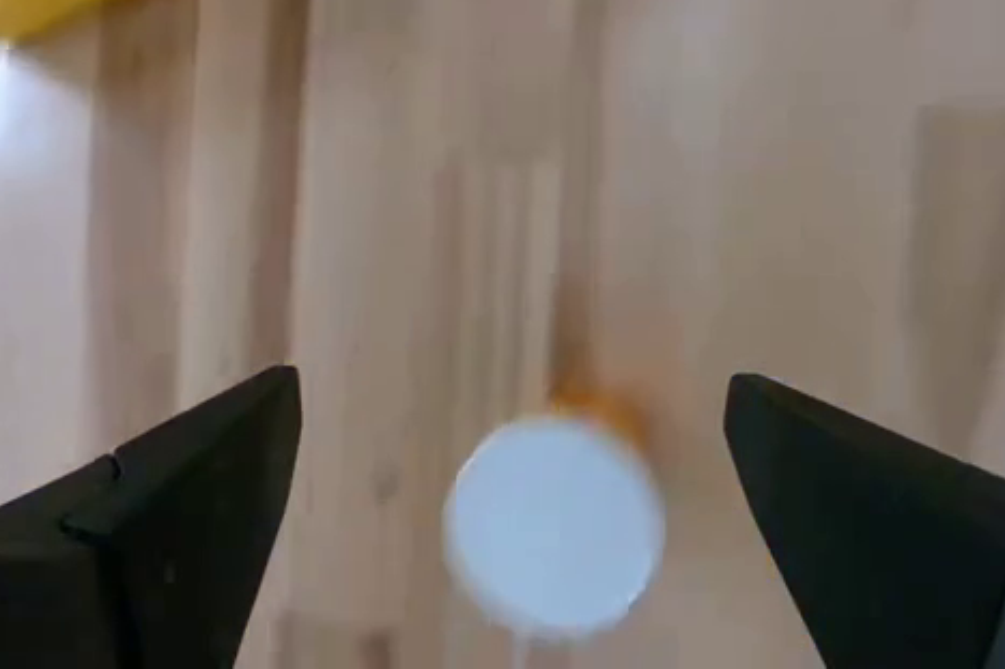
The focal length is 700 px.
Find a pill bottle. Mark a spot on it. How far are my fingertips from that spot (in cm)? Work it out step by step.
Where the fingertips would meet: pixel (526, 410), depth ≈ 11.0 cm
Pill bottle: pixel (554, 515), depth ≈ 14.6 cm
Ahead = object depth - fingertip depth = 14.6 - 11.0 = 3.6 cm
Right of the fingertips ≈ 0.9 cm
Down from the fingertips ≈ 2.9 cm
Distance = √(ahead² + right² + down²) = √(3.6² + 0.9² + 2.9²) = 4.7 cm
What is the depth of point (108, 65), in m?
0.255
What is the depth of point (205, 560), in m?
0.076
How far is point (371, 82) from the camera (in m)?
0.227
